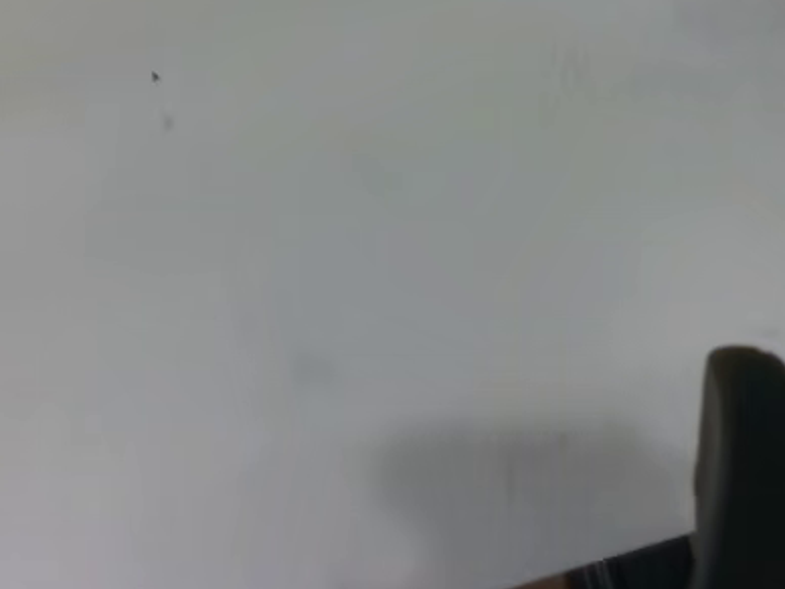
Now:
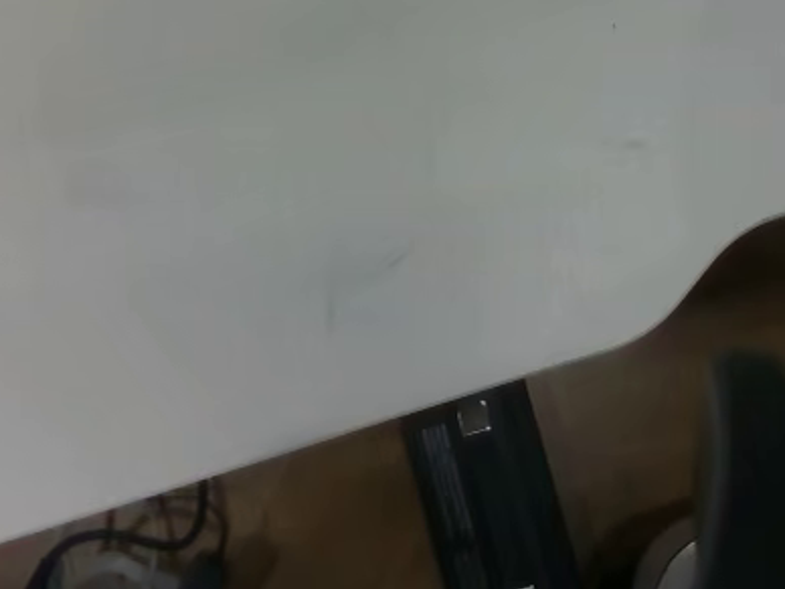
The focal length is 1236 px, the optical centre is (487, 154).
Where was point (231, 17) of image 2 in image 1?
[418, 218]
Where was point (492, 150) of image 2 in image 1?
[642, 335]
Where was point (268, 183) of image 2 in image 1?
[450, 363]
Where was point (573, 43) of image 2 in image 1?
[711, 239]
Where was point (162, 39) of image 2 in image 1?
[362, 238]
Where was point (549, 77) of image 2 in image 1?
[690, 270]
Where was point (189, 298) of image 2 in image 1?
[387, 462]
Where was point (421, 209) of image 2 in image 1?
[581, 386]
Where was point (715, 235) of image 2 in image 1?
out of view
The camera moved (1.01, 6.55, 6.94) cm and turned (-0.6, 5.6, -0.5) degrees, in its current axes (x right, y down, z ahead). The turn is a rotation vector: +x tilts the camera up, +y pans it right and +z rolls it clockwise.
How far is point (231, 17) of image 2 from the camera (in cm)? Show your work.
Match in image 1: (418, 218)
Lens distortion: small
Without the rotation = (418, 218) rotated by (0.6, -5.6, 0.5) degrees = (295, 204)
Shift in y = 204 - 17 = 187 px
Pixels from centre = 204 - 154 = 50 px
Depth = (focal length * move down - pixels from centre * move ahead) / shift = (1236 * 6.55 - 50 * 6.94) / 187 = (8095.8 - 347) / 187 = 7748.8 / 187 = 41.4 cm
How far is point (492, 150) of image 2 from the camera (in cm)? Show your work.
Match in image 1: (642, 335)
Lens distortion: small
Without the rotation = (642, 335) rotated by (0.6, -5.6, 0.5) degrees = (519, 321)
Shift in y = 321 - 150 = 171 px
Pixels from centre = 321 - 154 = 167 px
Depth = (focal length * move down - pixels from centre * move ahead) / shift = (1236 * 6.55 - 167 * 6.94) / 171 = (8095.8 - 1158.98) / 171 = 6936.82 / 171 = 40.6 cm
